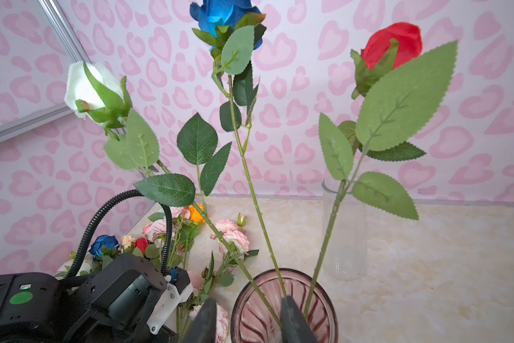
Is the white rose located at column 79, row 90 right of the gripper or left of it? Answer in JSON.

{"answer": "left"}

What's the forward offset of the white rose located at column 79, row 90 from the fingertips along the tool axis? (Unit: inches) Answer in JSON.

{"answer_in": 5.7}

